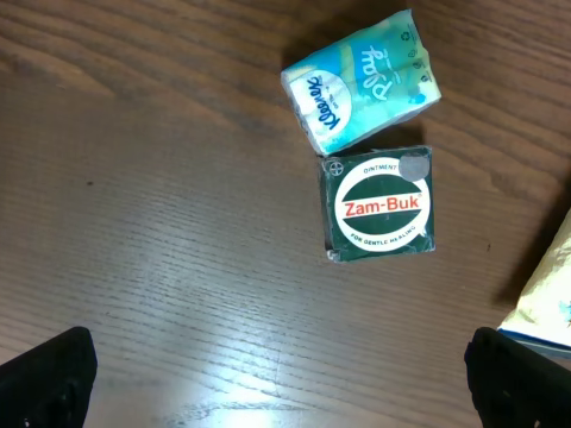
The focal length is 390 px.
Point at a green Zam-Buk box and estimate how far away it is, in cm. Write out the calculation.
Pixel: (376, 190)
Edges: (324, 209), (431, 199)
Apparent span = sqrt((431 - 324)**2 + (209 - 199)**2) = 107 px
Physical span ~ 6.3 cm
Distance from the camera = focal length * physical span / apparent span = 390 * 6.3 / 107 = 23.0 cm
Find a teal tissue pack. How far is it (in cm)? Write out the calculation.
Pixel: (361, 85)
Edges: (298, 115), (427, 54)
Apparent span = sqrt((427 - 298)**2 + (115 - 54)**2) = 143 px
Physical span ~ 7.5 cm
Distance from the camera = focal length * physical span / apparent span = 390 * 7.5 / 143 = 20.5 cm
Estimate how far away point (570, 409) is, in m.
0.062
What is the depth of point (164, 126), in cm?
23.4
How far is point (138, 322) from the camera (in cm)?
25.8
